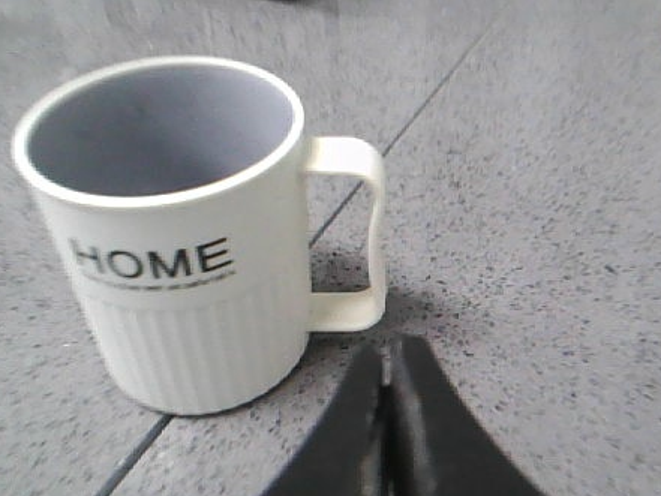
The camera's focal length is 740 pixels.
Q: Point column 272, row 108 — depth?
A: 23.8cm.
Q: From this vantage point, how far off is point column 634, row 15?
A: 48.5cm.
Q: Which is closer to where the photo was taken from, point column 445, row 234 or point column 642, row 411?
A: Point column 642, row 411.
Q: Tell me the distance between the camera and point column 378, row 391.
A: 9.7cm.
